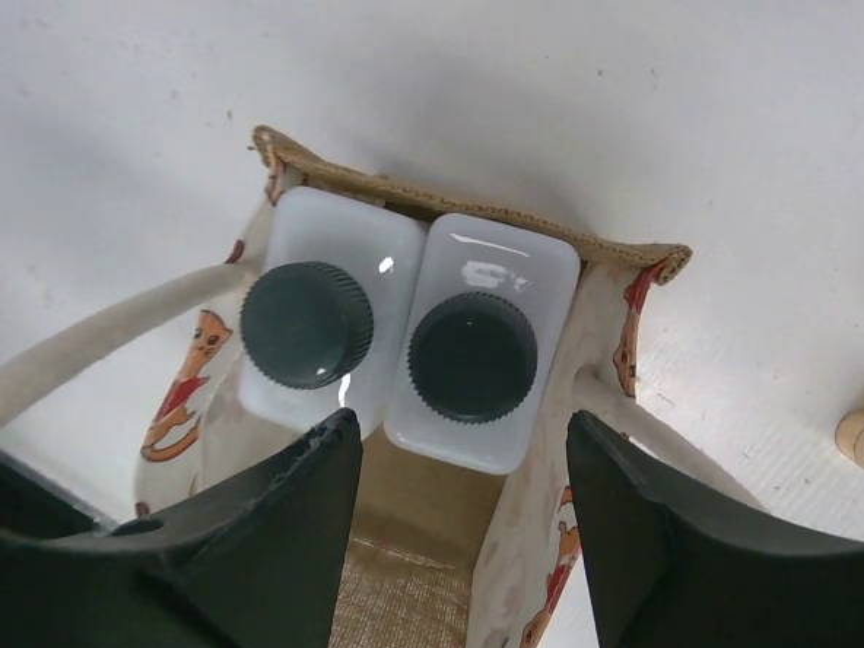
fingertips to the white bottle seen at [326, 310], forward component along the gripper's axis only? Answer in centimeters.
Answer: 2.5 centimeters
